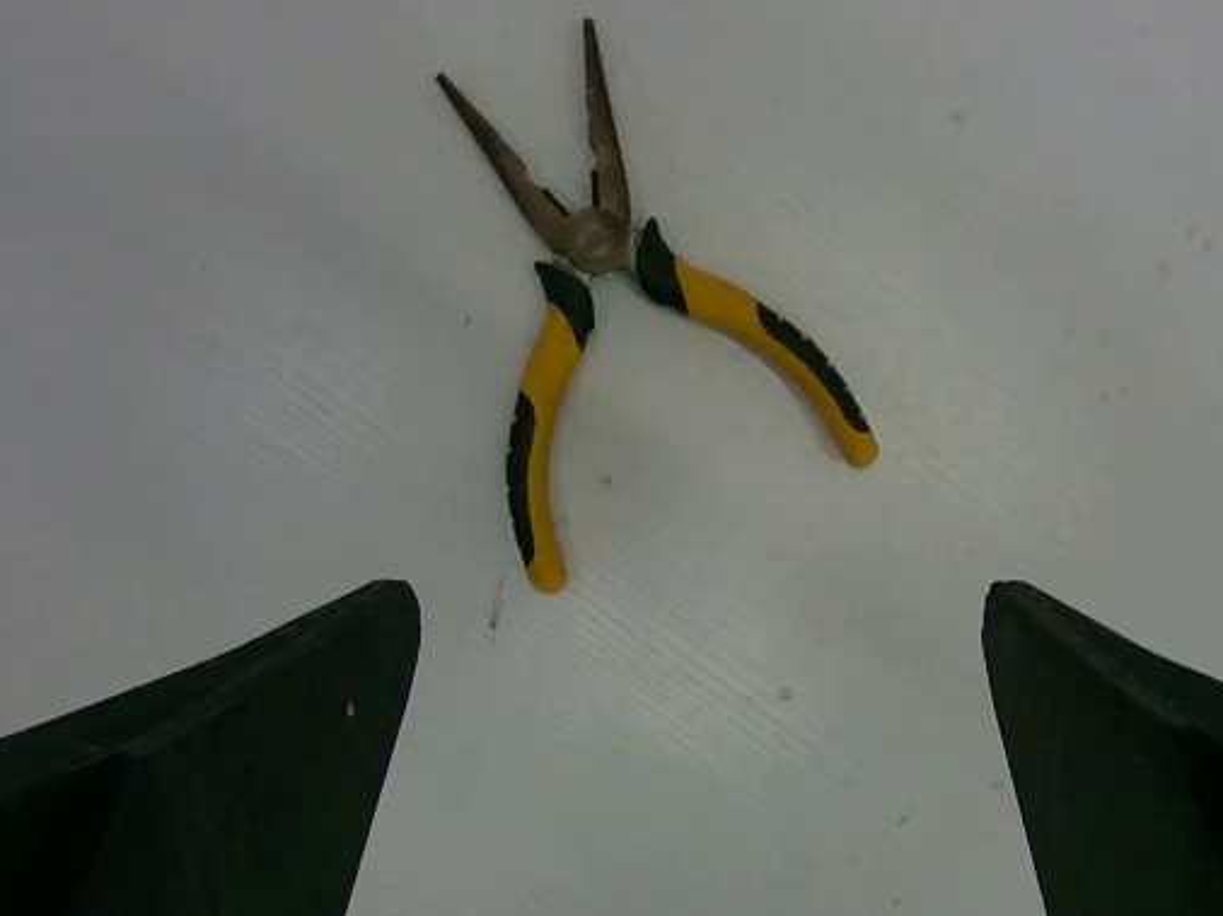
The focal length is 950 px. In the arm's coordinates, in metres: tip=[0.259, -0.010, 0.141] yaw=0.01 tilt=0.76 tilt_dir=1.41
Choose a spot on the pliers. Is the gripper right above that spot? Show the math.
Pliers: pixel (595, 240)
Where the gripper would land: (642, 487)
Gap right in the image: about -0.012 m
Gap up in the image: about 0.071 m
Image right, in the arm's axes = (cos(yaw), sin(yaw)) = (cos(0.01), sin(0.01)) = (1.000, 0.010)
Image up, in the arm's axes = (-sin(yaw), cos(yaw)) = (-0.010, 1.000)
Move = gap right * image right + gap up * image up = -0.012 * (1.000, 0.010) + 0.071 * (-0.010, 1.000) = (-0.013, 0.071) m
New position = tip + move = (0.259, -0.010) + (-0.013, 0.071) = (0.246, 0.061) m
Length of the move = sqrt((-0.013)^2 + 0.071^2) = 0.072 m
Lined up (within 0.02 m)? 0.072 >= 0.02, so no
